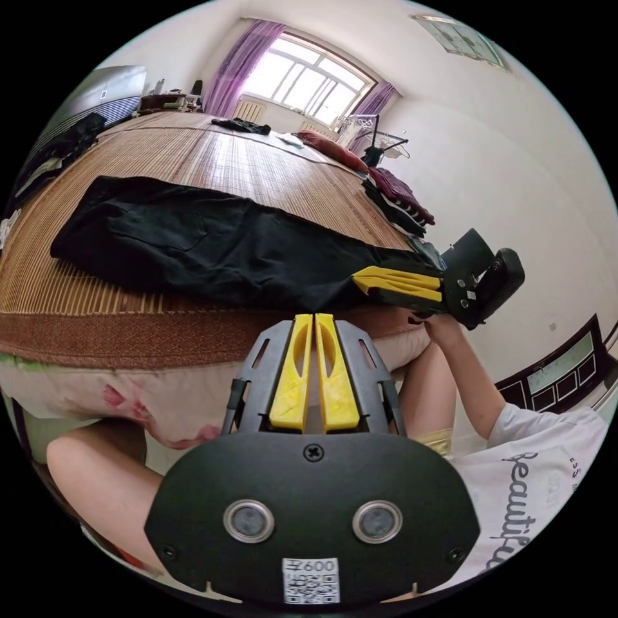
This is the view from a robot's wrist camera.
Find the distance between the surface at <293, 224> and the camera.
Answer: roughly 0.514 m
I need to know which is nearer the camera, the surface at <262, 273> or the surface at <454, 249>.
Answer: the surface at <262, 273>
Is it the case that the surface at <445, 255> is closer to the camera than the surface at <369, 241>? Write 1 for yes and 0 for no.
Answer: 0
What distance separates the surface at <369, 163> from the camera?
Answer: roughly 2.927 m
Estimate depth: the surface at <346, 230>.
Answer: roughly 0.715 m
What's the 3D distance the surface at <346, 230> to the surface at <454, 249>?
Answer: roughly 2.842 m
